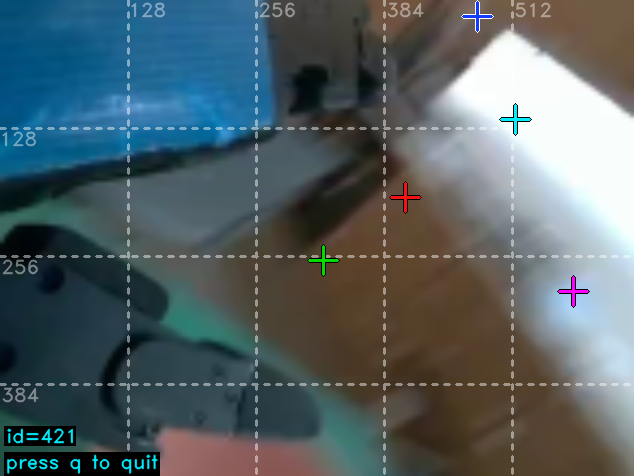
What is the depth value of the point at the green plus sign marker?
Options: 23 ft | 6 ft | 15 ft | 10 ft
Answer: 10 ft
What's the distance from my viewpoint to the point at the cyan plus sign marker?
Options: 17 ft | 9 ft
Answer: 9 ft
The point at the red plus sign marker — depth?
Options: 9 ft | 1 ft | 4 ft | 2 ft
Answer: 9 ft
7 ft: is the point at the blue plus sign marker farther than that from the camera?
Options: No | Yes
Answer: Yes
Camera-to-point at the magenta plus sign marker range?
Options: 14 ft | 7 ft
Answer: 7 ft
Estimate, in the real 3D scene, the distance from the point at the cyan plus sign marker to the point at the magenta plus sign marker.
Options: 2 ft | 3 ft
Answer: 3 ft
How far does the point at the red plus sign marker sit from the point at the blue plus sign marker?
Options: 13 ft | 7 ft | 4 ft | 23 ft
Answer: 4 ft
